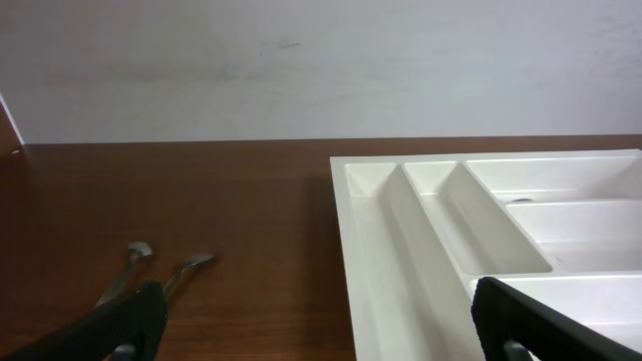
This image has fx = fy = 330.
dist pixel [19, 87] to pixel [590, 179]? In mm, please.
That's roughly 923 millimeters.

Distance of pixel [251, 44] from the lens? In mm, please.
Close to 542 millimeters.

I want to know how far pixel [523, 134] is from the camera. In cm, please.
Roughly 62.5 centimeters.

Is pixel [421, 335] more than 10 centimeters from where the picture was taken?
yep

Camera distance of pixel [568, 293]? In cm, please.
26.3 centimeters or so.

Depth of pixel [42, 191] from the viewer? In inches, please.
18.4 inches, roughly.

